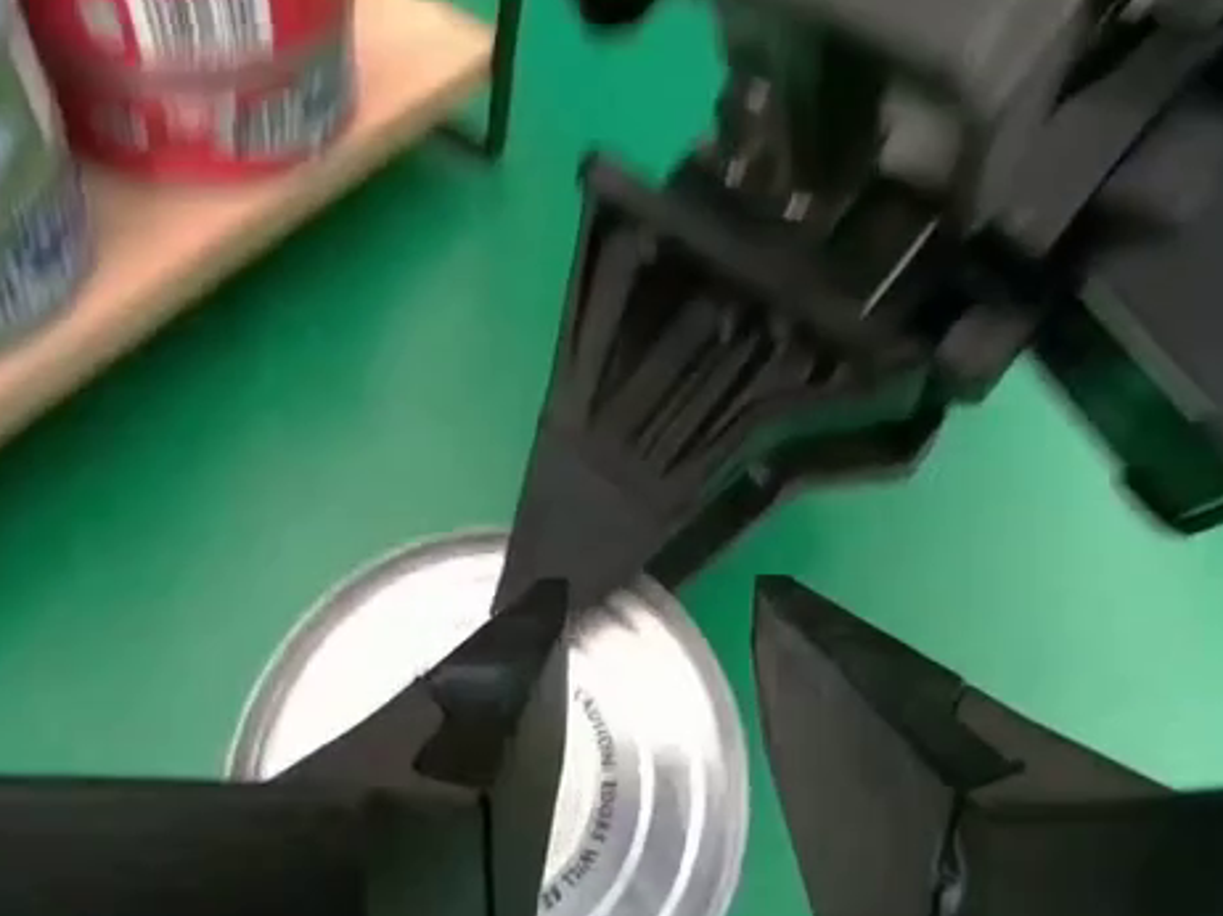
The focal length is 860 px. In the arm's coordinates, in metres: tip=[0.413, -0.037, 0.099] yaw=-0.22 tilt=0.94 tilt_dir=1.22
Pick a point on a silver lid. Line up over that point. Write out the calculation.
Silver lid: at (371, 676)
Spot straight below the gripper: (609, 708)
Error right in the picture ≈ -0.039 m
Error up in the picture ≈ 0.007 m
Picture right, in the arm's axes = (cos(yaw), sin(yaw)) = (cos(-0.22), sin(-0.22)) = (0.976, -0.218)
Picture up, in the arm's axes = (-sin(yaw), cos(yaw)) = (0.218, 0.976)
Move = error right × picture right + error up × picture up = -0.039 × (0.976, -0.218) + 0.007 × (0.218, 0.976) = (-0.037, 0.015) m
Target = tip + move = (0.413, -0.037) + (-0.037, 0.015) = (0.376, -0.022) m
Distance to move = √((-0.037)² + 0.015²) = 0.040 m
Lined up before the move (within 0.02 m)? 0.040 ≥ 0.02, so no
